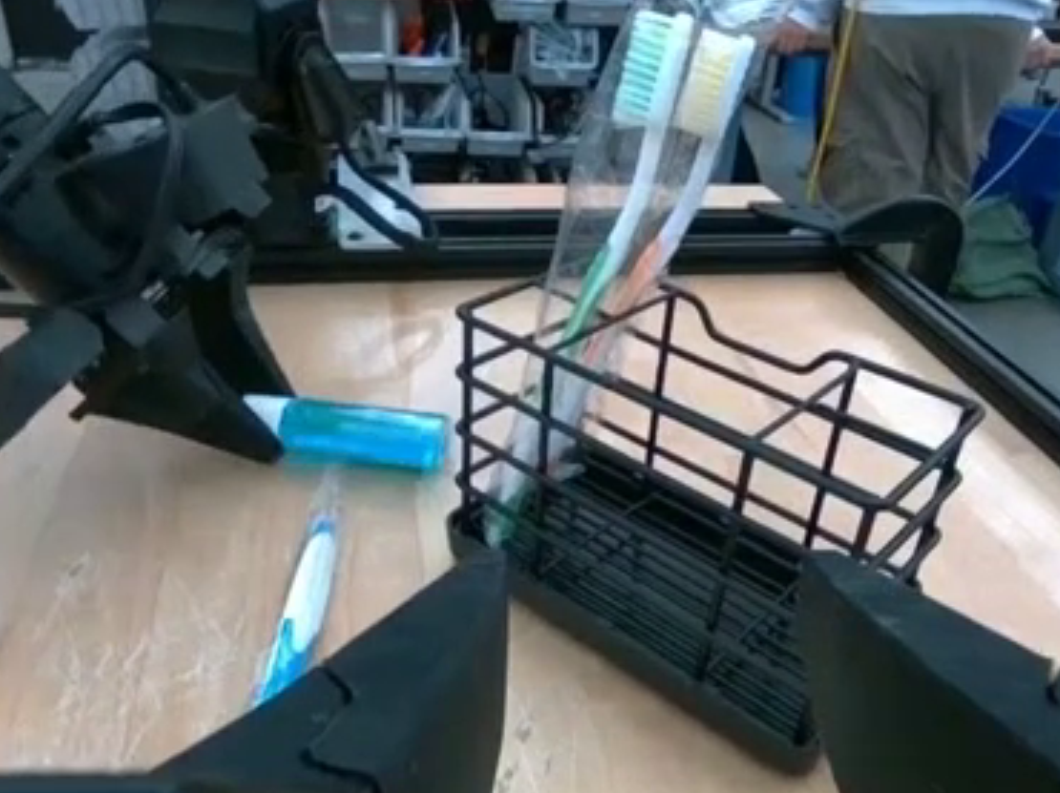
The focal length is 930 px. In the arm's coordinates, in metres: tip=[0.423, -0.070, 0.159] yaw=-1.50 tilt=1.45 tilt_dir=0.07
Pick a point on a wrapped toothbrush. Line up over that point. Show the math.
Wrapped toothbrush: at (631, 150)
Spot straight below the gripper: below the image
Gap right in the image ≈ 0.007 m
Gap up in the image ≈ 0.182 m
Image right, in the arm's axes = (cos(yaw), sin(yaw)) = (cos(-1.50), sin(-1.50)) = (0.071, -0.997)
Image up, in the arm's axes = (-sin(yaw), cos(yaw)) = (0.997, 0.071)
Move = gap right · image right + gap up · image up = 0.007 · (0.071, -0.997) + 0.182 · (0.997, 0.071) = (0.182, 0.006) m
New position = tip + move = (0.423, -0.070) + (0.182, 0.006) = (0.605, -0.064) m
Distance to move = √(0.182² + 0.006²) = 0.182 m
Lined up already (within 0.02 m)? 0.182 ≥ 0.02, so no
